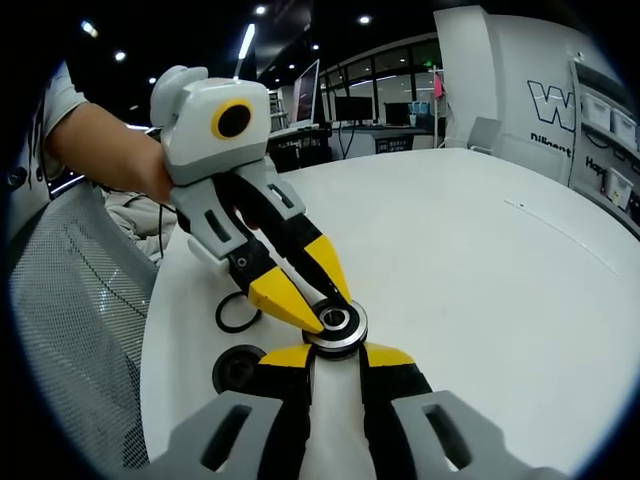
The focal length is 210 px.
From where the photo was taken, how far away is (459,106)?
1659mm

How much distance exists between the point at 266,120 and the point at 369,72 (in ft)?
16.503

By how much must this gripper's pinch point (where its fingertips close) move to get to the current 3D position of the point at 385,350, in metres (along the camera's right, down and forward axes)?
(0.025, -0.008, -0.029)

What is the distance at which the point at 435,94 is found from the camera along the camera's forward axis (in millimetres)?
1743

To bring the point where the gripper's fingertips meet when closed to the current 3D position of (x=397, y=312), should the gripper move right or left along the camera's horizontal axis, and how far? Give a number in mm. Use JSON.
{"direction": "right", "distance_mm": 48}

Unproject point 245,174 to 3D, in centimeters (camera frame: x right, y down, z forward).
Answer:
(-6.1, -5.2, 14.0)

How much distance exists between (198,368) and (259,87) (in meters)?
0.199

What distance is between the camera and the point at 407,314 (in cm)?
14.7

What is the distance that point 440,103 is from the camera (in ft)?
6.036

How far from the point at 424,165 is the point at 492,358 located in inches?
20.85

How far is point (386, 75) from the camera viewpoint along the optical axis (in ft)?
10.366

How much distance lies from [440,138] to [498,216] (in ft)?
8.131

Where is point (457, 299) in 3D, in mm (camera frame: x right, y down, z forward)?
(106, 45, 149)

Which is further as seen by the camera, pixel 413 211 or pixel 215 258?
pixel 413 211

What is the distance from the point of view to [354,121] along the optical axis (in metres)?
2.418

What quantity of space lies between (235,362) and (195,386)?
0.162ft

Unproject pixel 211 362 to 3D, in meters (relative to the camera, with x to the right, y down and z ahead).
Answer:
(-0.088, 0.088, 0.123)

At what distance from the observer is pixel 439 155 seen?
0.636 meters

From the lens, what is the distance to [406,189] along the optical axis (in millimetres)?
361

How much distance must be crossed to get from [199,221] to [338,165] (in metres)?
0.510

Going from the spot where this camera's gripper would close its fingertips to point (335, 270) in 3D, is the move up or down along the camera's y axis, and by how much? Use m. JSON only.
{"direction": "up", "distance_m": 0.045}

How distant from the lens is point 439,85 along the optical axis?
1641 mm

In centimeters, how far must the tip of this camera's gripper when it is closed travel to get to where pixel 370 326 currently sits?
3.1

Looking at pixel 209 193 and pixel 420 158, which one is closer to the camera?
pixel 209 193

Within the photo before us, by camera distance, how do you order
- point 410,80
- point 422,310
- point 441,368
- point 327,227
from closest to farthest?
point 441,368 < point 422,310 < point 327,227 < point 410,80

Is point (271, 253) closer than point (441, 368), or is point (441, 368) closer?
point (441, 368)

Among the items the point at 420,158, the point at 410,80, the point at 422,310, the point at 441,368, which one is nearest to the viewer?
the point at 441,368
